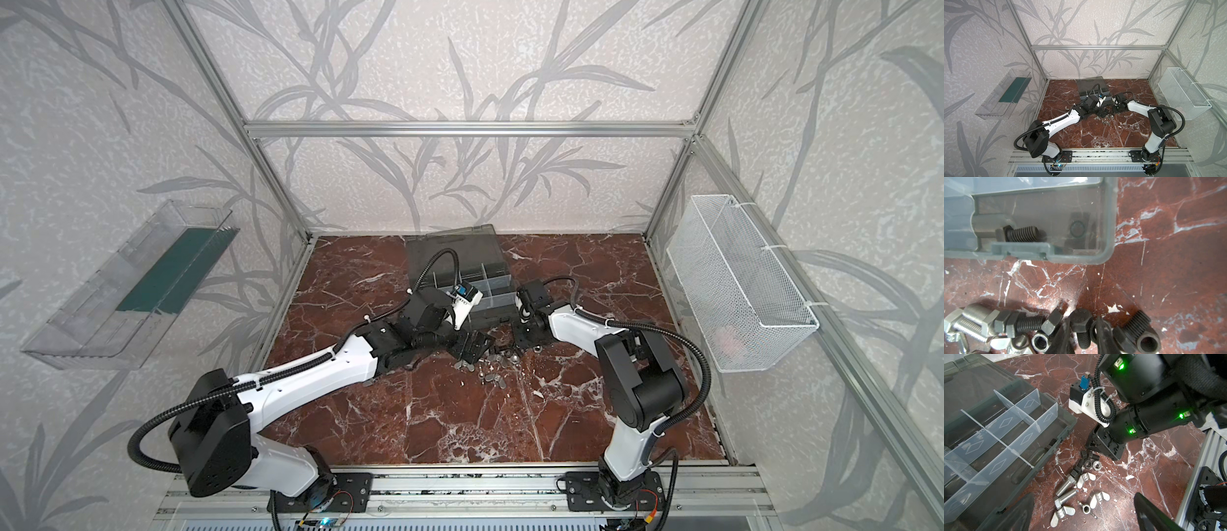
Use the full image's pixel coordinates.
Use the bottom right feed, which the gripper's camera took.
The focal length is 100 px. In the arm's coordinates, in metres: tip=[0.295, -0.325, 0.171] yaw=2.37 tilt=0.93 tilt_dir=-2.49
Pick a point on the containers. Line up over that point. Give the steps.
Containers: pixel (1008, 423)
Where the gripper would land: (1071, 496)
Offset right in the picture ≈ -0.162 m
Offset up in the picture ≈ 0.149 m
Picture right, in the arm's axes = (cos(yaw), sin(yaw)) = (cos(2.37), sin(2.37)) = (-0.717, 0.697)
Picture up, in the arm's axes = (-sin(yaw), cos(yaw)) = (-0.697, -0.717)
Move = offset right × picture right + offset up × picture up = -0.162 × (-0.717, 0.697) + 0.149 × (-0.697, -0.717) = (0.012, -0.220) m
Target = tip + move = (0.295, -0.325) + (0.012, -0.220) = (0.307, -0.545) m
Length of the move = √(0.012² + (-0.220)²) = 0.220 m
Lined up to begin with (within 0.02 m)? 0.220 ≥ 0.02, so no
